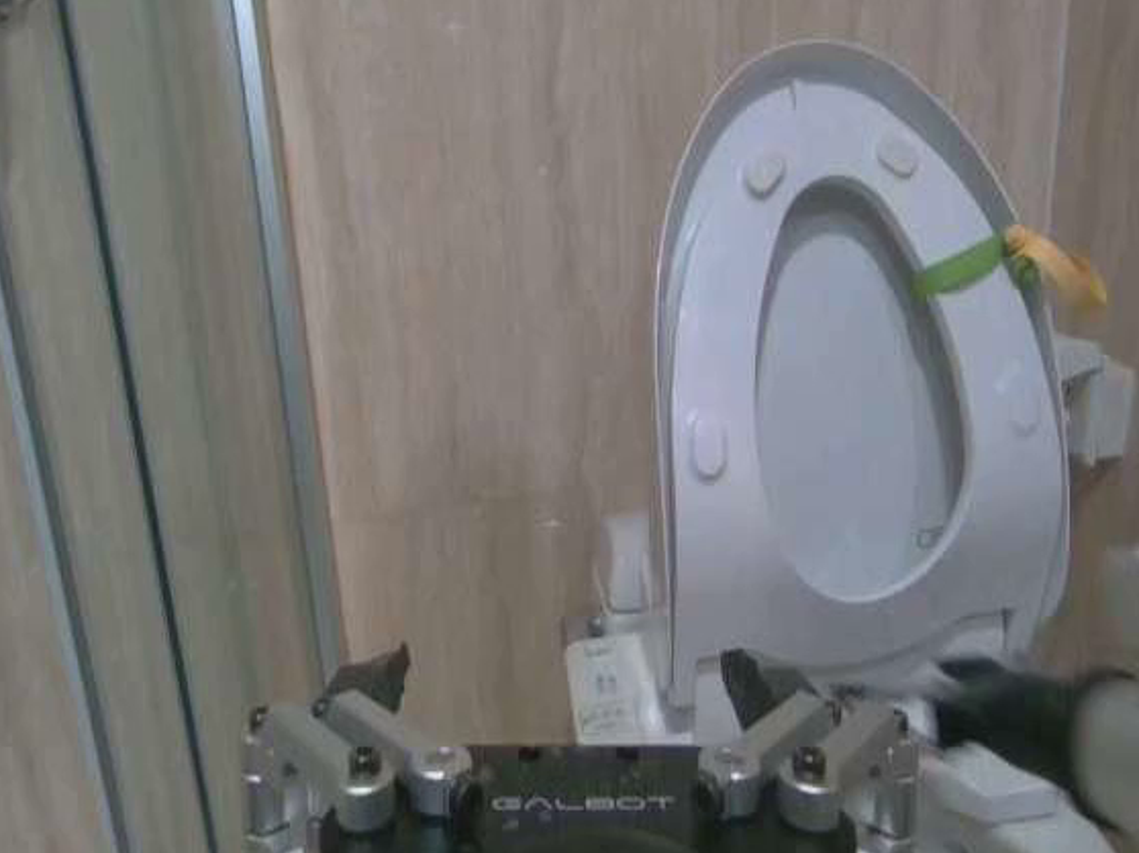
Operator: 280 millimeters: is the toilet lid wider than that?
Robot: yes
